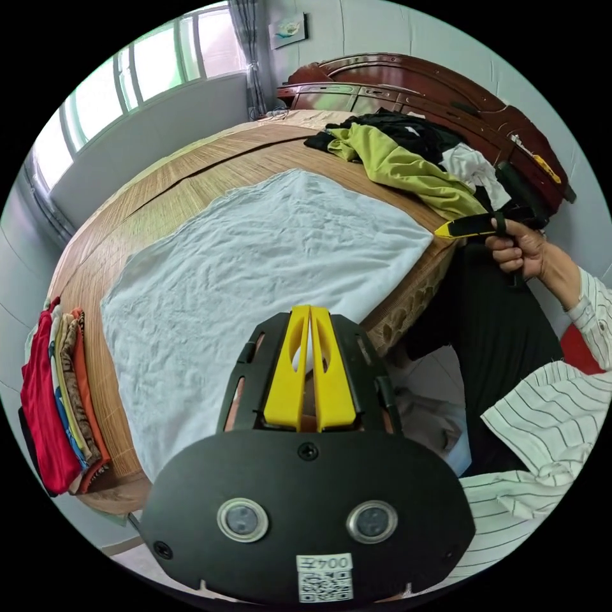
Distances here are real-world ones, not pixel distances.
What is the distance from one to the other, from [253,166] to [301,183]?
340 millimetres

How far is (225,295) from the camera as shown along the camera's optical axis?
0.986 ft

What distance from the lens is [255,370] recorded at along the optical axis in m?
0.077

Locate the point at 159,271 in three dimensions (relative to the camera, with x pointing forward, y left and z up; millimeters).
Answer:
(329, 345, 91)

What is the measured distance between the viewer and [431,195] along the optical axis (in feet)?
1.243

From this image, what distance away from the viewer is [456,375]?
860 mm

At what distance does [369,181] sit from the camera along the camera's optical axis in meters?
0.487

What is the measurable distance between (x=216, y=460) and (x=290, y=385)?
0.136ft

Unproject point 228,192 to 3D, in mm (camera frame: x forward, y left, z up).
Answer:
(449, 241, 363)

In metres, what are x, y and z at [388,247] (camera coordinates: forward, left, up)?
(0.335, -0.167, 0.131)

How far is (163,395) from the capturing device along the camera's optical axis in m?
0.219

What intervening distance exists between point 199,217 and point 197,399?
44.2 centimetres

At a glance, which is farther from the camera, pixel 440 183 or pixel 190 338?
pixel 440 183

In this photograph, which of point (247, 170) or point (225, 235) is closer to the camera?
point (225, 235)

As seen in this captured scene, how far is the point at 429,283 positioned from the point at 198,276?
0.500 meters

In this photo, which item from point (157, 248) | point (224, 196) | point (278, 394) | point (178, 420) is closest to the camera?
point (278, 394)

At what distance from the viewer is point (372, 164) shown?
0.454 meters

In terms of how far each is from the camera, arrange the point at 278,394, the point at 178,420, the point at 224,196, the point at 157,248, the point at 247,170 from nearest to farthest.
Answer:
the point at 278,394, the point at 178,420, the point at 157,248, the point at 224,196, the point at 247,170

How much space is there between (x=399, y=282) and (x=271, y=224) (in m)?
0.292

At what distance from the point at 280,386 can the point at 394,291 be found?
1.000ft

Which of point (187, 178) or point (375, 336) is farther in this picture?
point (187, 178)

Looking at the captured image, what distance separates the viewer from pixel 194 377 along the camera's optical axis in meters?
0.243

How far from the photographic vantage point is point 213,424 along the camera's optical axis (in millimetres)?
212
